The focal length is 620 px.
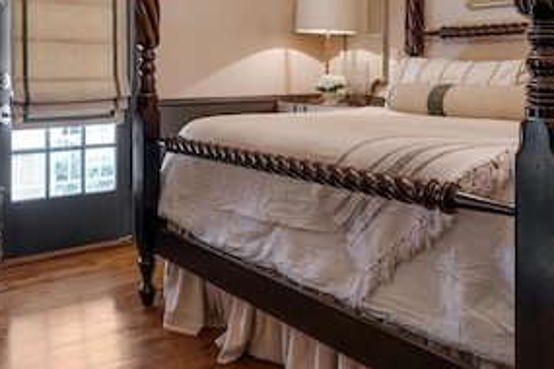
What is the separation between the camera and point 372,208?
185 centimetres

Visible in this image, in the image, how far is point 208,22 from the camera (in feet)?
13.9

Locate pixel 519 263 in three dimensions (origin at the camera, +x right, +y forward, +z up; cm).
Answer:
(51, 142, -16)

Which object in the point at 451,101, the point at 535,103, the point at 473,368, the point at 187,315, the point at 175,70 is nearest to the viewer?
the point at 535,103

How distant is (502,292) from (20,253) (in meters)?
2.90

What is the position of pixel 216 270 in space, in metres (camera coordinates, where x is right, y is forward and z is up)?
(-0.24, 2.47, -0.33)

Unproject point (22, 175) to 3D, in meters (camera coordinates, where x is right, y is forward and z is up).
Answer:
(-1.53, 3.58, 0.05)

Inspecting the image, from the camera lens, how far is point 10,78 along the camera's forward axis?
339 cm

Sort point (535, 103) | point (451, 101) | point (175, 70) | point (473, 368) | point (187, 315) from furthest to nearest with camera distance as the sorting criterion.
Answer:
1. point (175, 70)
2. point (451, 101)
3. point (187, 315)
4. point (473, 368)
5. point (535, 103)

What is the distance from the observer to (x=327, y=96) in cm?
442

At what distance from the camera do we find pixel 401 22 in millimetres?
4386

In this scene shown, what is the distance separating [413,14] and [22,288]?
2.97 metres

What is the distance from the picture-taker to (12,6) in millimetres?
3327

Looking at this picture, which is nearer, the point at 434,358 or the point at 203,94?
the point at 434,358

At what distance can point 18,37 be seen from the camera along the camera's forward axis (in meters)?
3.37

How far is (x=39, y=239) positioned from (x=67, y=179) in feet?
1.30

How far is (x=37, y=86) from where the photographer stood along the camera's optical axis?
347 cm

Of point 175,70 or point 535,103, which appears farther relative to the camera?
point 175,70

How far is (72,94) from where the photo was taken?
11.8 feet

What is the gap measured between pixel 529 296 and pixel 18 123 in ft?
9.72

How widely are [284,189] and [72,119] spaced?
204cm

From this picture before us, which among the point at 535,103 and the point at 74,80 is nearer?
the point at 535,103

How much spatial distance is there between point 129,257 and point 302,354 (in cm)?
184
